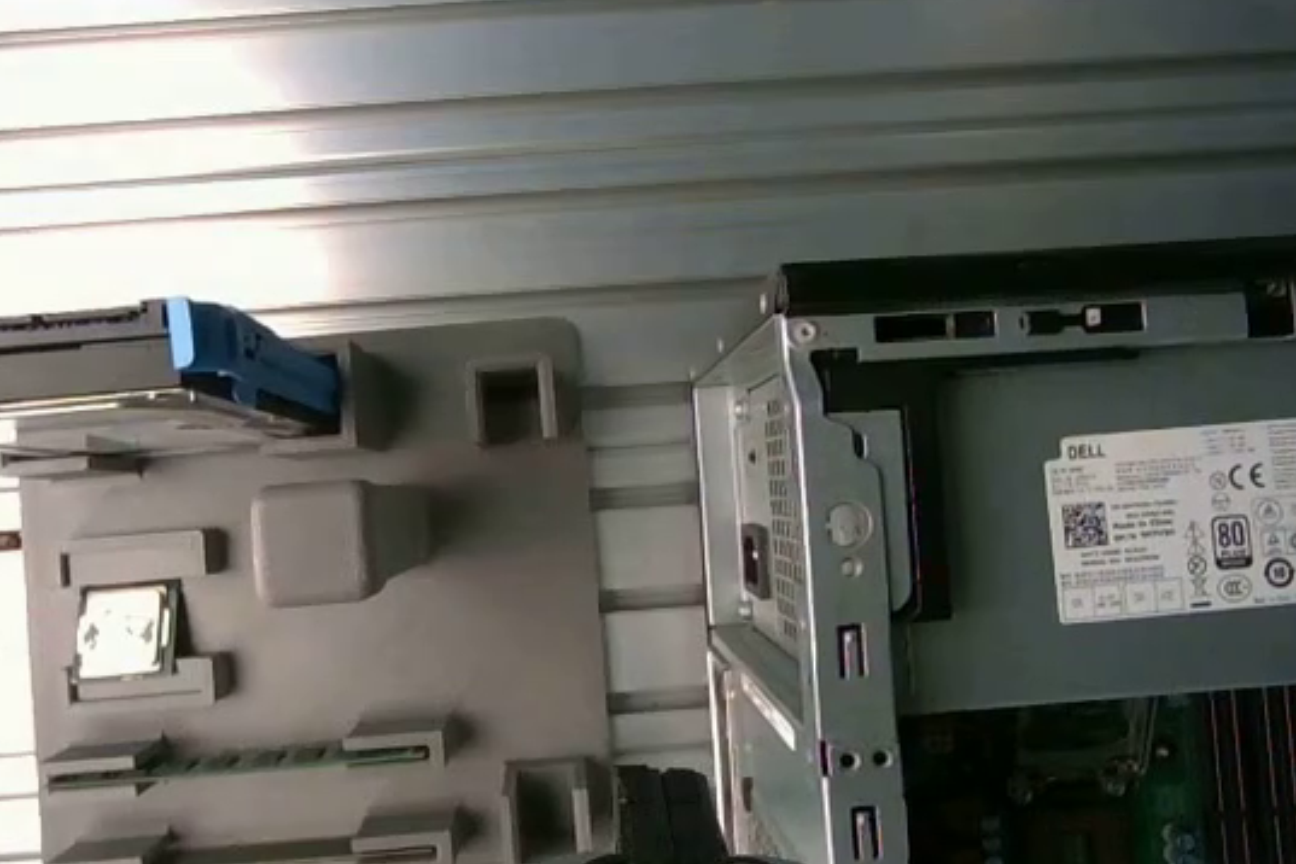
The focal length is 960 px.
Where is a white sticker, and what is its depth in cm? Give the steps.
Pixel: (1191, 520)
Edge pixels: (1204, 426), (1221, 608)
Size in the image = √((1221 - 1204)² + (608 - 426)²) = 183 px
Physical size ≈ 4.2 cm
Distance = focal length × physical size / size in the image = 960 × 4.2 / 183 = 22.0 cm
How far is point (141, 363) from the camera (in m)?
0.219
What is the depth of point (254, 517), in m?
0.229
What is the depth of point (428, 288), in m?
0.377
